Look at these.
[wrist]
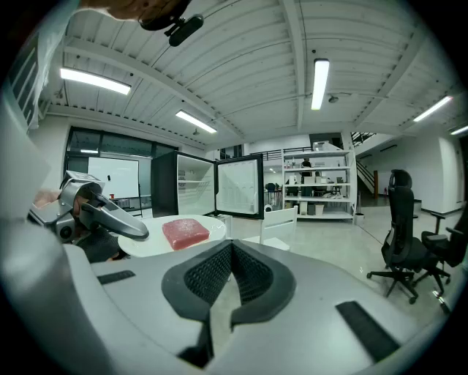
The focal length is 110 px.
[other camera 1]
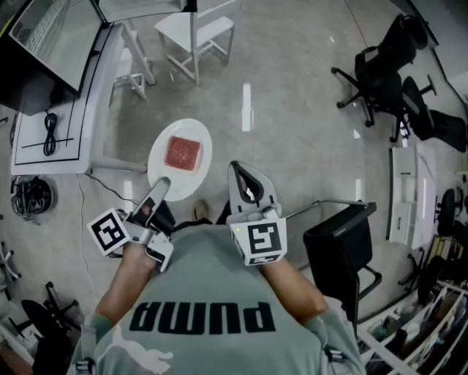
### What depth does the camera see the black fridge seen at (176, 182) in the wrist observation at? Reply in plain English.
Depth: 0.62 m.

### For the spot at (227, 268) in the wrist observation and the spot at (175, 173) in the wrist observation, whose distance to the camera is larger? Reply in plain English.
Looks like the spot at (175, 173) in the wrist observation.

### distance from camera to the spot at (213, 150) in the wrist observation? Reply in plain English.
I'd estimate 4.42 m.

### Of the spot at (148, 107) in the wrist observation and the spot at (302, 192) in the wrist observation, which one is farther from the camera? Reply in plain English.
The spot at (302, 192) in the wrist observation, by depth.

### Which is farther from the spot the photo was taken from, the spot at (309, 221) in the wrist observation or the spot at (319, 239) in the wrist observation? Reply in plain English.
The spot at (309, 221) in the wrist observation is deeper.

